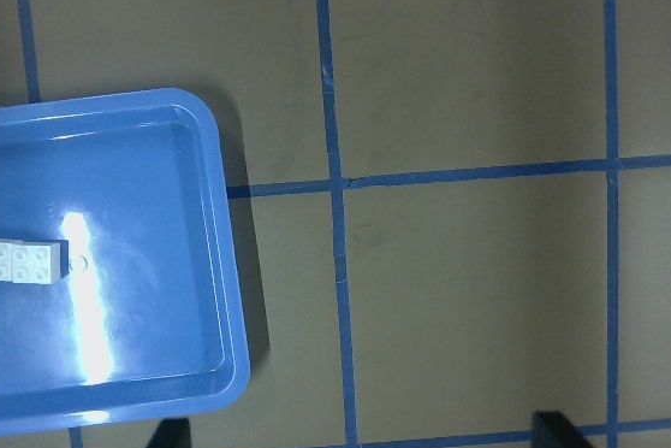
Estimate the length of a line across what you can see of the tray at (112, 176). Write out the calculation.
Physical size ≈ 26.5 cm
Edge pixels: (56, 101), (91, 422)
Apparent size = √((91 − 56)² + (422 − 101)²) = 323 px
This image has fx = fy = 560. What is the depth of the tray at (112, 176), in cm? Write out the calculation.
Depth = focal length × physical size ÷ apparent size = 560 × 26.5 ÷ 323 = 45.9 cm
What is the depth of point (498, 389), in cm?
50.5
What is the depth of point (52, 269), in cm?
46.7
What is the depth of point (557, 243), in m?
0.490
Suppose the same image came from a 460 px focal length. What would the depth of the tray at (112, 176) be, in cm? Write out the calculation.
Depth = focal length × physical size ÷ apparent size = 460 × 26.5 ÷ 323 = 37.7 cm
